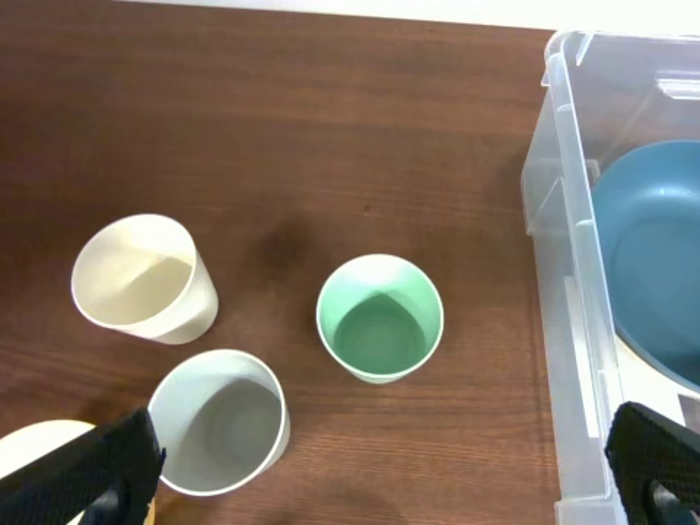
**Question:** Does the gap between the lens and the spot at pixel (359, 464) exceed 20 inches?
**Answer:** No.

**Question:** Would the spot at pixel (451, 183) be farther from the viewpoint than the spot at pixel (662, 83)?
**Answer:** Yes.

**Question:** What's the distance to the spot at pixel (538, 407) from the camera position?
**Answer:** Approximately 13.2 inches.

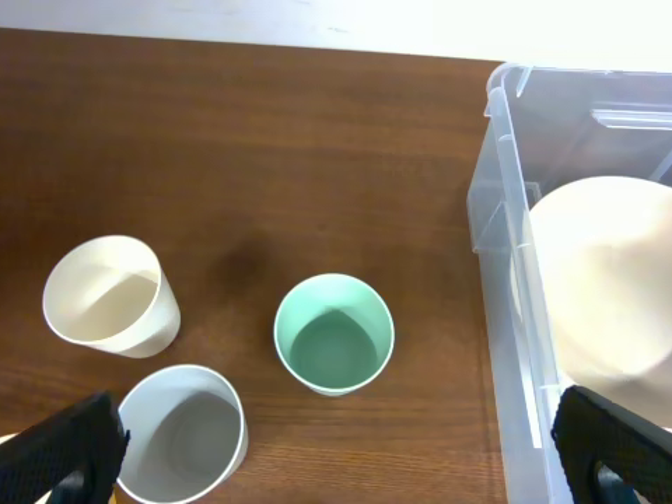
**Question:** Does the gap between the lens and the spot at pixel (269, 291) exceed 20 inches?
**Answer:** No.

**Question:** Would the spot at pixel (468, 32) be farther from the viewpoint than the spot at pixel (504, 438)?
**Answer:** Yes.

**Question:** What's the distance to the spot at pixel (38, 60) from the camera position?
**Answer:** Approximately 20.5 inches.

